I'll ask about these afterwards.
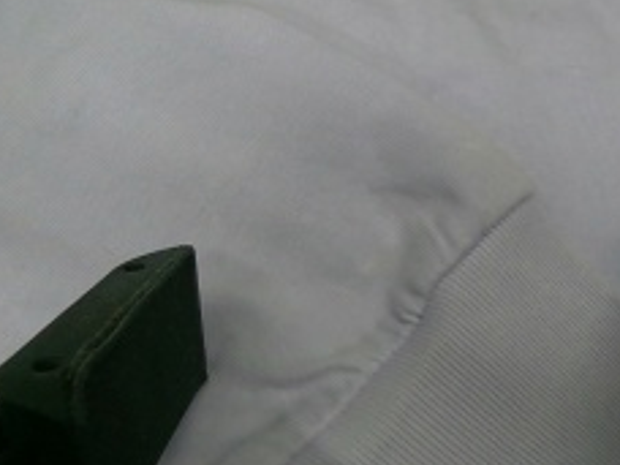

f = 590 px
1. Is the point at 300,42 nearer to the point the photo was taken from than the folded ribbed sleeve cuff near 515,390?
nope
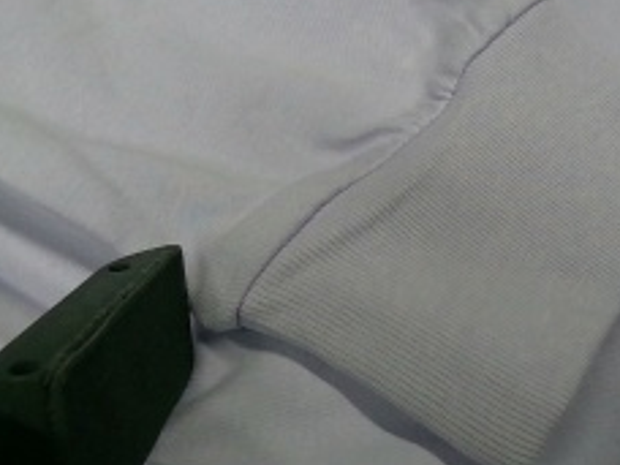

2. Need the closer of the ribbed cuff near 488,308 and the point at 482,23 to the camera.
the ribbed cuff near 488,308
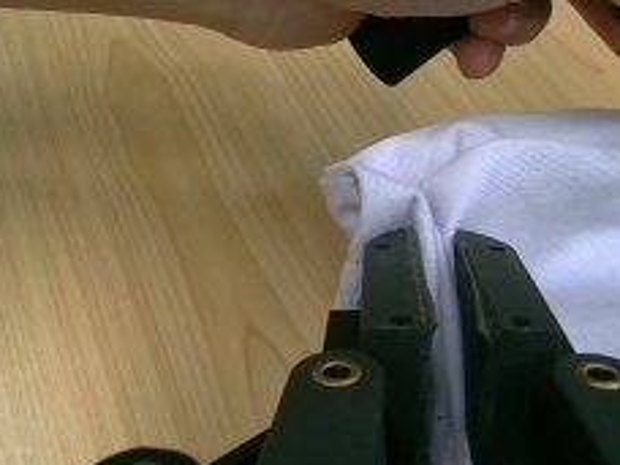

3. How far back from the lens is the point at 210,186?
199 mm
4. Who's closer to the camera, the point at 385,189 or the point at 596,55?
the point at 385,189
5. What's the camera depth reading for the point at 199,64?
232 mm
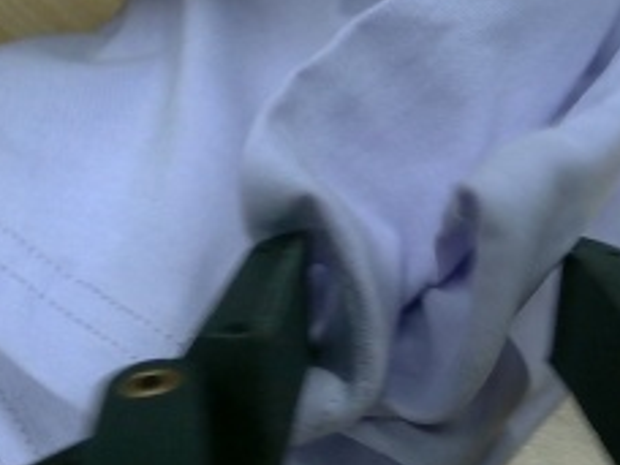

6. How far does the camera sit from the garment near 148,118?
167 mm
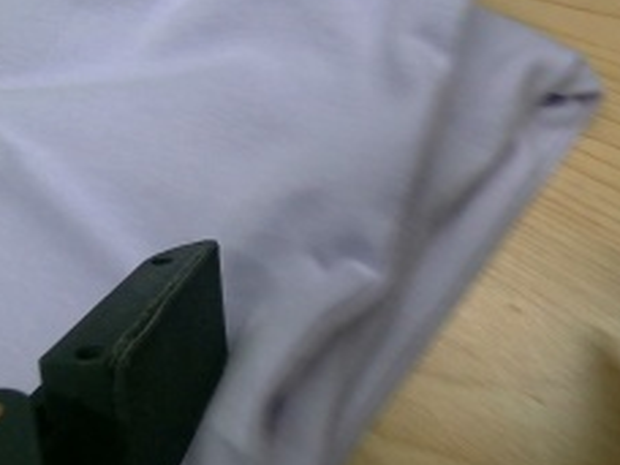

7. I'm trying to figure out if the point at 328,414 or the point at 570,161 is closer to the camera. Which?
the point at 328,414
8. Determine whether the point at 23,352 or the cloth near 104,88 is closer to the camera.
the point at 23,352
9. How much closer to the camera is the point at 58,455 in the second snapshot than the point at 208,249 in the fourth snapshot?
69 mm
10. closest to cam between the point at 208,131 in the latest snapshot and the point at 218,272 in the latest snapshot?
the point at 218,272 in the latest snapshot
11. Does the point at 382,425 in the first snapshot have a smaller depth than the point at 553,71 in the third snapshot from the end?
yep
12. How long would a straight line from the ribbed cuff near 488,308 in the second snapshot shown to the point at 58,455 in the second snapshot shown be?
62 mm
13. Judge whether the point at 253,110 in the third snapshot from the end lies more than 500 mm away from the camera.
nope
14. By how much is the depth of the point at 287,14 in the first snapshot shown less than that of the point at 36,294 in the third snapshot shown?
25 mm
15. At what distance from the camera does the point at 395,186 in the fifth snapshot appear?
118 mm
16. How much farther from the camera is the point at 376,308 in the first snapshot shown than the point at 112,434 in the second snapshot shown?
37 mm
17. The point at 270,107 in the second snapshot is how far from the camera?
119 mm
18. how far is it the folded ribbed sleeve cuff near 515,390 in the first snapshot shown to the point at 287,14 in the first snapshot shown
99 mm
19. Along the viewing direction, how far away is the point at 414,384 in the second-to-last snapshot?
96 mm
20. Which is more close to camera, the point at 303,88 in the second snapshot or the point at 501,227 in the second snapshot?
the point at 501,227 in the second snapshot
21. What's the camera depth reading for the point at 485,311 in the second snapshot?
91 mm
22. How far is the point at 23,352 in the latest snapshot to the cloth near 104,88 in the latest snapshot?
58 mm
